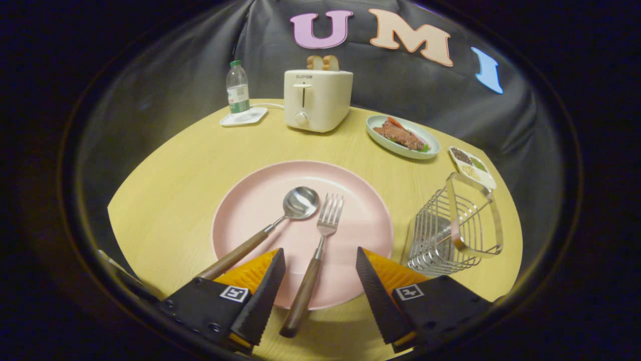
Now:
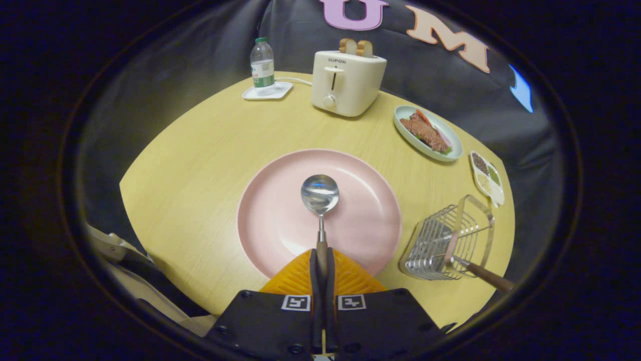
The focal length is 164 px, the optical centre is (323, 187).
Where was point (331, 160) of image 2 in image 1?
[308, 171]
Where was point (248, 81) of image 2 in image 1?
[225, 109]
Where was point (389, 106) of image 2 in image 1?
[361, 119]
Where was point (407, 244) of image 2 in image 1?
[403, 248]
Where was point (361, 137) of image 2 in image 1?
[336, 148]
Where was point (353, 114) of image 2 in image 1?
[326, 128]
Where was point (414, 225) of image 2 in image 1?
[406, 225]
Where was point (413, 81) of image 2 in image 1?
[382, 92]
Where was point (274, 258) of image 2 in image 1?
hidden
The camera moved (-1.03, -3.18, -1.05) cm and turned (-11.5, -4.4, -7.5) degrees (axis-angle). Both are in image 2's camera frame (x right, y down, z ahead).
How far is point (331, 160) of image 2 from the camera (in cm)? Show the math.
Same point in image 1: (308, 171)
Lens distortion: small
Without the rotation = (308, 171) rotated by (11.5, 4.4, 7.5) degrees = (325, 136)
Shift in y = 136 - 160 = -24 px
Pixels from centre = 136 - 187 = -51 px
Depth = (focal length * move down - pixels from centre * move ahead) / shift = (164 * (-3.18) - (-51) * (-1.05)) / (-24) = (-521.52 - 53.55) / (-24) = -575.07 / (-24) = 24.0 cm
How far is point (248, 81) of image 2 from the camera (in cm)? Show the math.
Same point in image 1: (225, 109)
Lens distortion: too large to triangulate
Estimated depth ~ 46.1 cm
